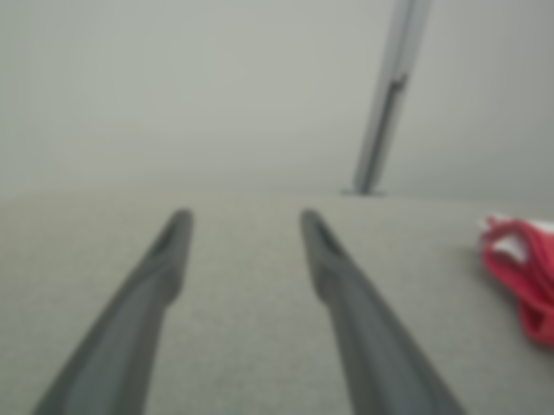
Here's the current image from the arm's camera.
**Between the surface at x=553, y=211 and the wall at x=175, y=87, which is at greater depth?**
the wall at x=175, y=87

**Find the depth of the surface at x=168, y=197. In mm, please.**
378 mm

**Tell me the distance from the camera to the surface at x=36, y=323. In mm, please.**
192 mm

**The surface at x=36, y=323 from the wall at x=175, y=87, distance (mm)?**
523 mm

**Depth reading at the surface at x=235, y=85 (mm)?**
588 mm

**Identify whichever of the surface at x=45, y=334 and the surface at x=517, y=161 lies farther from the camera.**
the surface at x=517, y=161

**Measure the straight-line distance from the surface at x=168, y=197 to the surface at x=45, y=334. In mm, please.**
219 mm

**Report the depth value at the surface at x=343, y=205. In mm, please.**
389 mm

